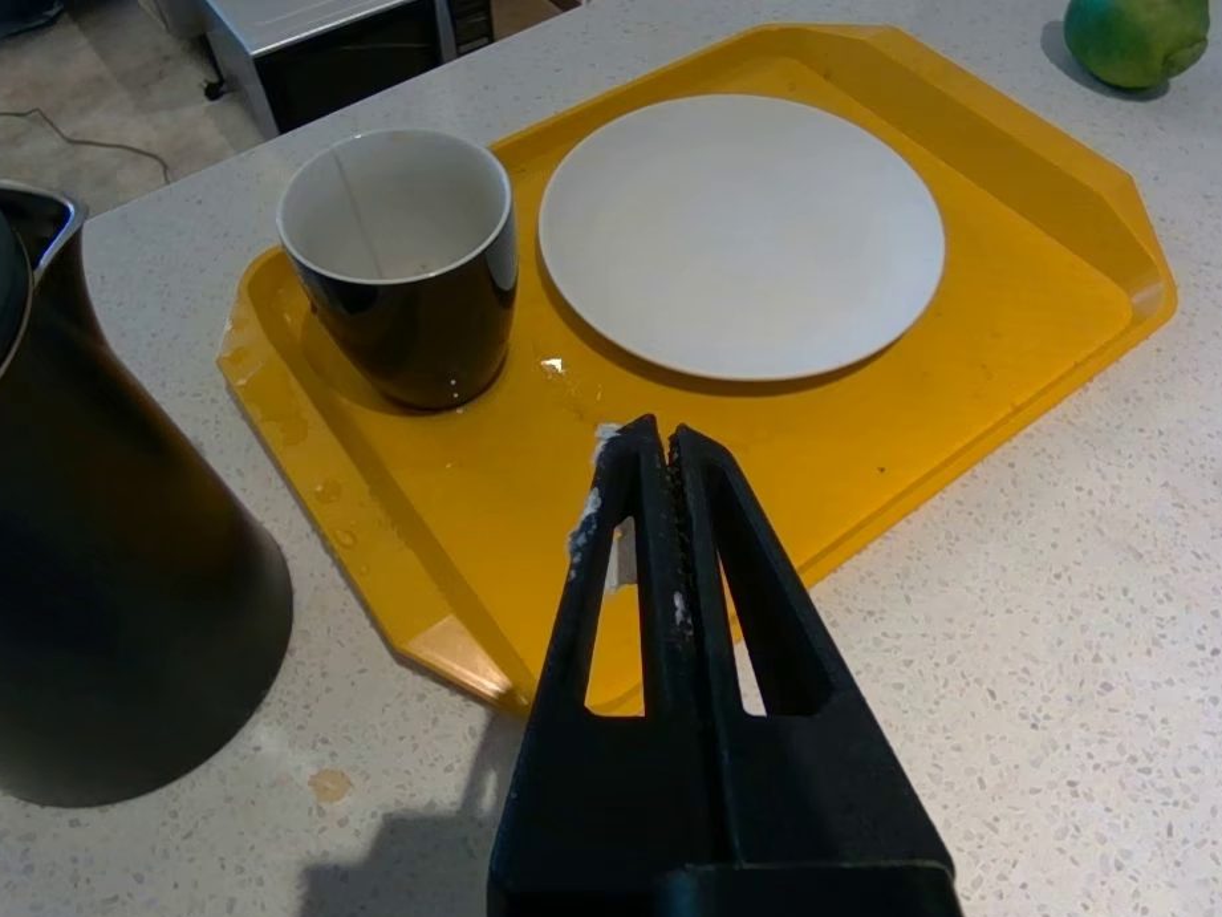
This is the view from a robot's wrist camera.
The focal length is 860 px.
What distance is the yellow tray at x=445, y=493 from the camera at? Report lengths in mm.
378 mm
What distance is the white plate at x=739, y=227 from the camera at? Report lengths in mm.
453 mm
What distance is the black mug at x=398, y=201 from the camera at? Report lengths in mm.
373 mm
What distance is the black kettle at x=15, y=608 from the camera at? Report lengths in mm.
221 mm
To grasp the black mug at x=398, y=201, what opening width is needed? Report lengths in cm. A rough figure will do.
8 cm
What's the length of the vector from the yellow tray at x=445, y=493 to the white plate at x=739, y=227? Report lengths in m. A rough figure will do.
0.21 m
